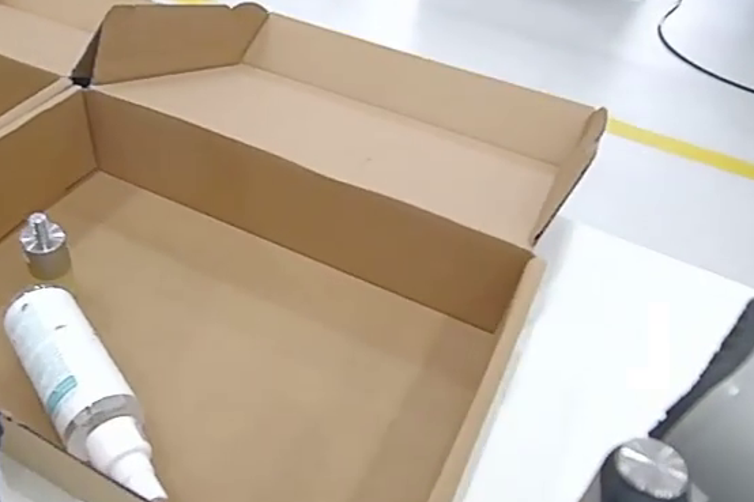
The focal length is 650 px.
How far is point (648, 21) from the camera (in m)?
2.124
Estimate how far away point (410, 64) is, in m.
0.569
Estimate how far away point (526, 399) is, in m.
0.368
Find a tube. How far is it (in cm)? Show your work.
Position in the image: (71, 387)
Edge pixels: (50, 422), (124, 381)
Size in the image = √((124 - 50)² + (422 - 381)²) = 85 px
Physical size ≈ 3.9 cm
Depth = focal length · physical size / size in the image = 650 · 3.9 / 85 = 29.8 cm
